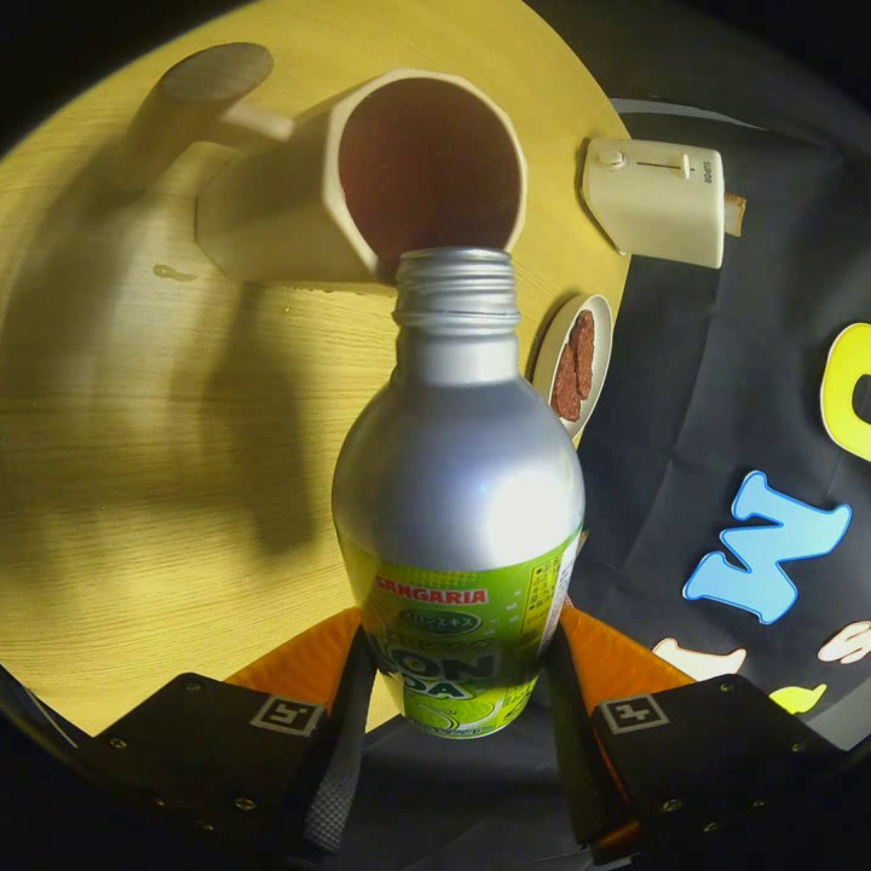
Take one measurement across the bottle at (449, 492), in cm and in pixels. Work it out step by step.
Physical size ≈ 5.8 cm
Edge pixels: (335, 525), (576, 457)
Size in pixels = √((576 − 335)² + (525 − 457)²) = 250 px
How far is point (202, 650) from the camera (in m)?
0.183
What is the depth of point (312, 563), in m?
0.250
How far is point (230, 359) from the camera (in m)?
0.167
